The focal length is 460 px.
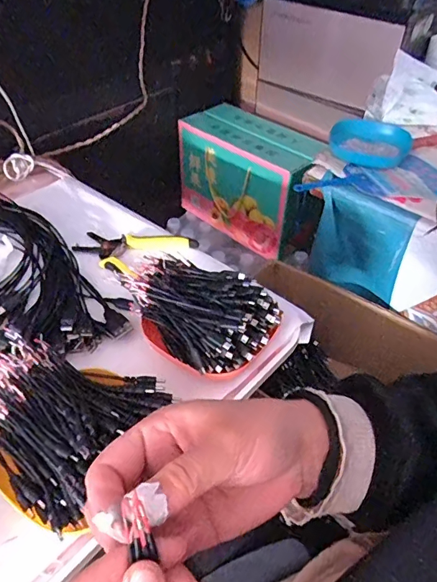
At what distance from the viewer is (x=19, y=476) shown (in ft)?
1.234

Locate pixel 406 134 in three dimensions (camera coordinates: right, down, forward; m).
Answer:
(0.333, -0.277, 0.803)

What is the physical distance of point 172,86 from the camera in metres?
1.008

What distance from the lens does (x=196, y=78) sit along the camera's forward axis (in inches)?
39.85

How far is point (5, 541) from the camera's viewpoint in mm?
372

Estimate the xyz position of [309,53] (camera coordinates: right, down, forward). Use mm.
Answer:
(183, -481, 920)

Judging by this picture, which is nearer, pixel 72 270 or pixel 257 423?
pixel 257 423

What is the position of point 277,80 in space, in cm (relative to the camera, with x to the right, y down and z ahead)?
(13.1, -46.8, 101.4)

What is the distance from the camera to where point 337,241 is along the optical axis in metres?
0.802

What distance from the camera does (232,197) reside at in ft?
3.373

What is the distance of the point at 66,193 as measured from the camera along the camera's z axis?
736mm

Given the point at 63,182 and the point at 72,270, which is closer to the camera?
the point at 72,270

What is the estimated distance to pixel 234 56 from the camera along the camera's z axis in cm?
101.7

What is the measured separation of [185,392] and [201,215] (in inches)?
30.99

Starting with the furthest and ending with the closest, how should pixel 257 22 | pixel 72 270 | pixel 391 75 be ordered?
1. pixel 257 22
2. pixel 391 75
3. pixel 72 270

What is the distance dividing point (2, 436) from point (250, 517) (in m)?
0.249

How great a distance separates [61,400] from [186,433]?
0.194 metres

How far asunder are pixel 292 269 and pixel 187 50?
1.727 ft

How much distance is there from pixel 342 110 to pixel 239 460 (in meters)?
0.898

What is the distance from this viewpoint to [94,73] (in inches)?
34.32

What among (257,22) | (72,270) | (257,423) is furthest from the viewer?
(257,22)

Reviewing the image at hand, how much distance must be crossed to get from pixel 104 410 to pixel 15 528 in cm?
11.6
